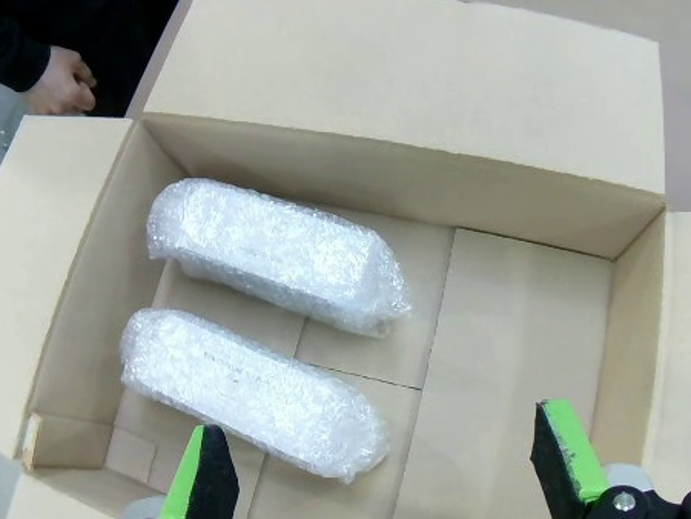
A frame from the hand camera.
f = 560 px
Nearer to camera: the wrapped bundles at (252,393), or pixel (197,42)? The wrapped bundles at (252,393)
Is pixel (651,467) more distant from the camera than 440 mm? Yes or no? No
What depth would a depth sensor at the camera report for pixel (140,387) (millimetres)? 323 mm
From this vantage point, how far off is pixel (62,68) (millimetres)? 603 mm
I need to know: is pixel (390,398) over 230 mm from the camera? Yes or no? Yes
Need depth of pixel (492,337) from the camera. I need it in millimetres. 378 mm
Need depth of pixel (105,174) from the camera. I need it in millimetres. 344 mm
